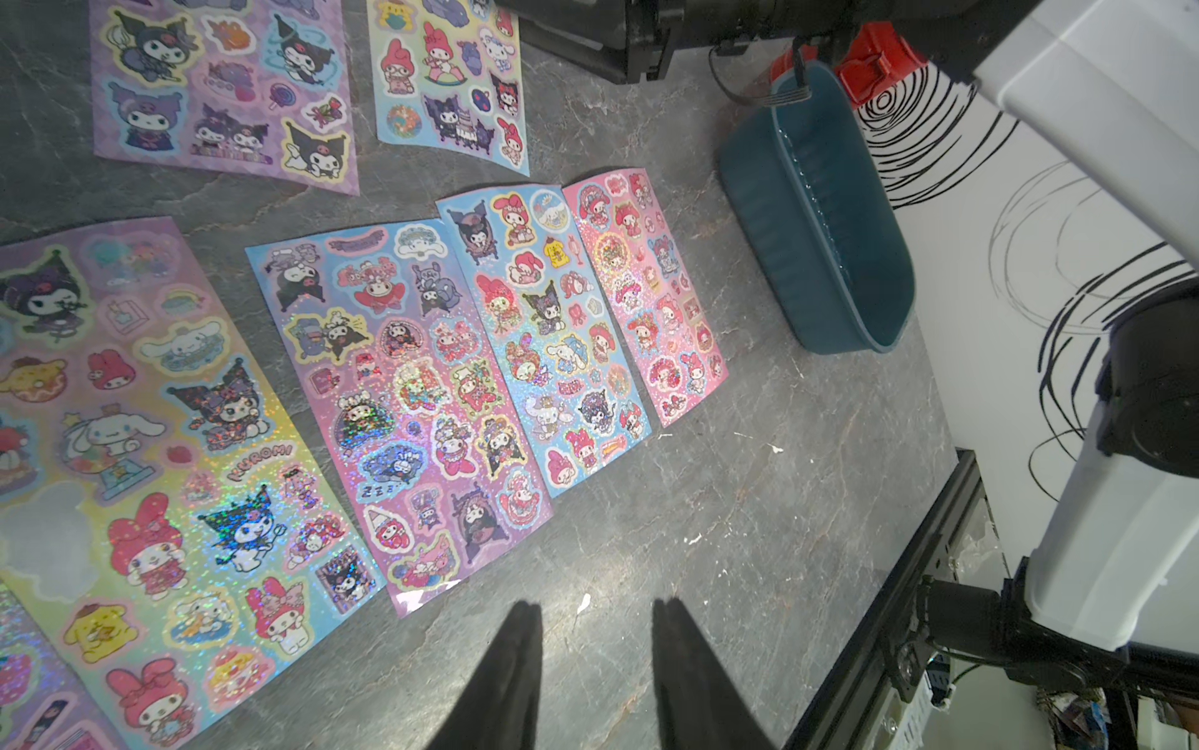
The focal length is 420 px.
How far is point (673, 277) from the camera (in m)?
0.325
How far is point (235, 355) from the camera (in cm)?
17.2
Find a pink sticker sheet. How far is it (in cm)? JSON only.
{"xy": [614, 204], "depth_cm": 29.5}
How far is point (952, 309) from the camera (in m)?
0.619
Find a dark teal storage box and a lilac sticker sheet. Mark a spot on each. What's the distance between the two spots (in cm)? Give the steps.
Dark teal storage box: pixel (789, 199), depth ≈ 33.8 cm
Lilac sticker sheet: pixel (218, 79), depth ≈ 18.3 cm
Offset in the image plane ≈ 32.1 cm
Depth offset = 33.8 − 18.3 = 15.5 cm
Straight-line distance = √(offset in the image plane² + depth offset²) = √(32.1² + 15.5²) = 35.6 cm
